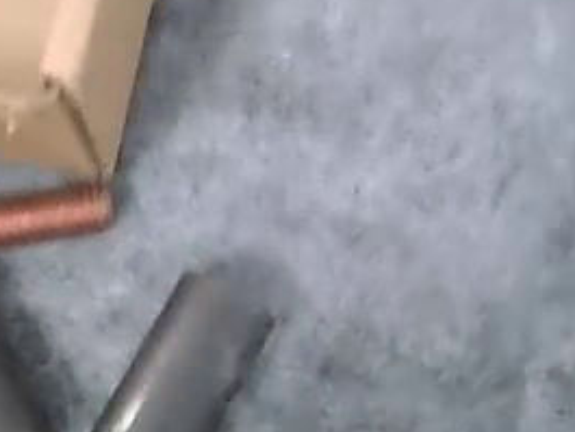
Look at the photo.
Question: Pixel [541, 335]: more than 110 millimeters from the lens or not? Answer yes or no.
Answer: yes

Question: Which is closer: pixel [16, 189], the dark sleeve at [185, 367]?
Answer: dark sleeve at [185, 367]

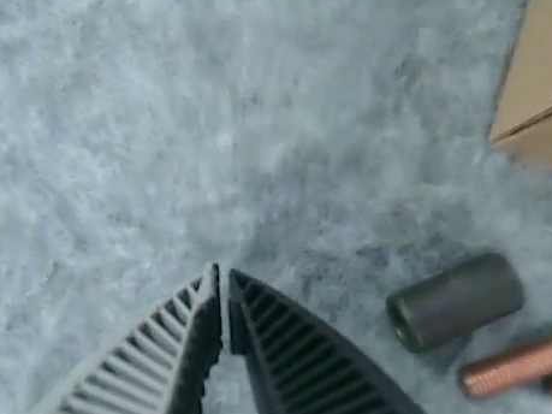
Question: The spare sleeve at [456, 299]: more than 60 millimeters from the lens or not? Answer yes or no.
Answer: yes

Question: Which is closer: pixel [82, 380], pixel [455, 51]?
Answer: pixel [82, 380]

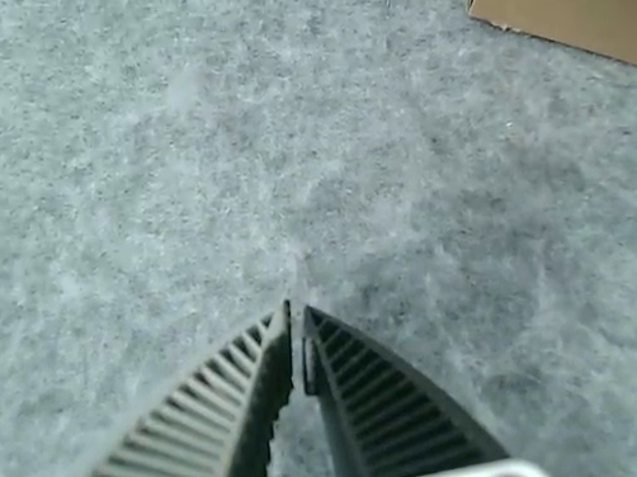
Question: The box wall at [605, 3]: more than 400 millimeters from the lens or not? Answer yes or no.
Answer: no

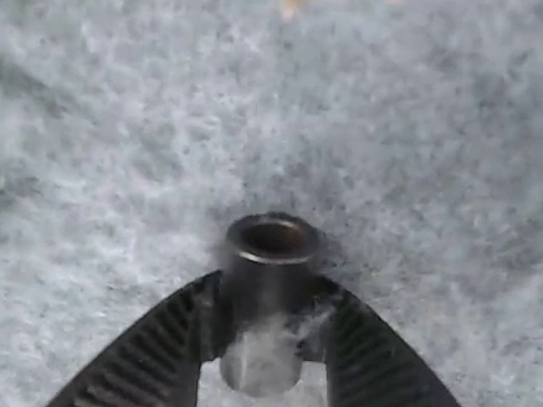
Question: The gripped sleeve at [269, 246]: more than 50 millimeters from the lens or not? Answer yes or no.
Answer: yes

